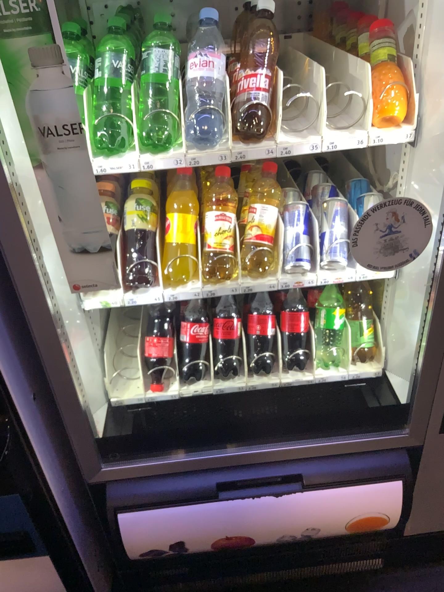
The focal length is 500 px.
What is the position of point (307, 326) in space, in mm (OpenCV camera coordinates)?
(198, 83, 1133)

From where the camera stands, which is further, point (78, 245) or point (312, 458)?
point (312, 458)

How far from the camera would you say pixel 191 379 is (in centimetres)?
119

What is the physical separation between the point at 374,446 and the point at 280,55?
32.2 inches

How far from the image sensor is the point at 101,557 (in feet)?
4.09

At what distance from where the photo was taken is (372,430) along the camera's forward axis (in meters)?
1.02

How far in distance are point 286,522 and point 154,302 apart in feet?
1.75

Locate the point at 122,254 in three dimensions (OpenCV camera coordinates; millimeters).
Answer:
(-202, -72, 1016)

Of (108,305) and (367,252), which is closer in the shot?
(367,252)

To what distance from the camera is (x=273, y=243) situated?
3.37 ft

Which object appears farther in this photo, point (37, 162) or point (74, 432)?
point (74, 432)

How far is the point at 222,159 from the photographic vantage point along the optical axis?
869mm

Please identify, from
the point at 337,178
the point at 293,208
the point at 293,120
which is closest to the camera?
the point at 293,120

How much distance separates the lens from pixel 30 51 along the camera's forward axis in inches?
24.2

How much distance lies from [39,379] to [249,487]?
467mm

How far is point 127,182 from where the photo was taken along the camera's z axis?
1080 mm

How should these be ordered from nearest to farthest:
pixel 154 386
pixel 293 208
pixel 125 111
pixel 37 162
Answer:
pixel 37 162 < pixel 125 111 < pixel 293 208 < pixel 154 386

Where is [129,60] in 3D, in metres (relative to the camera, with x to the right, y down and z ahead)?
(-0.15, -0.38, 0.81)

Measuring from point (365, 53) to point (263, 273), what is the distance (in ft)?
1.46

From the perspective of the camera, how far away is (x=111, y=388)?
117cm

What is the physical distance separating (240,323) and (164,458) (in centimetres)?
34

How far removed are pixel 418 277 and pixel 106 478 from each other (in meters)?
0.74

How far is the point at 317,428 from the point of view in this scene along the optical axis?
1015 millimetres
